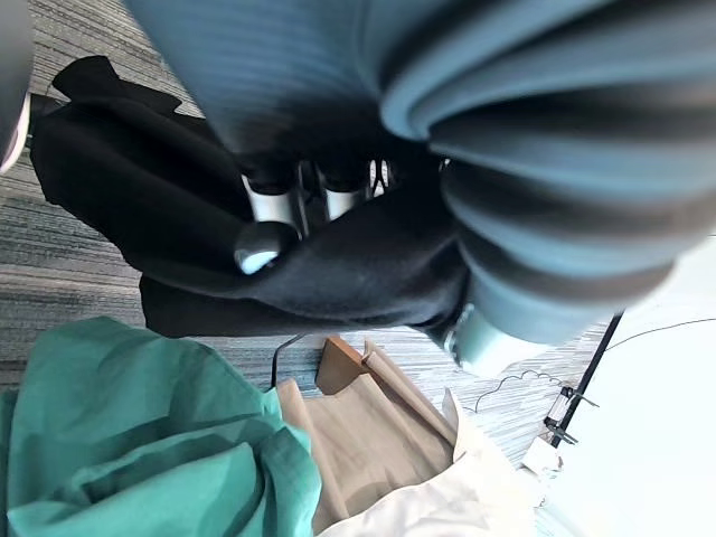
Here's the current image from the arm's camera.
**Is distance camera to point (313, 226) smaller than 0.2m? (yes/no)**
Yes

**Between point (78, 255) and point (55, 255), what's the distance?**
Roughly 0.040m

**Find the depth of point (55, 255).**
Roughly 0.728m

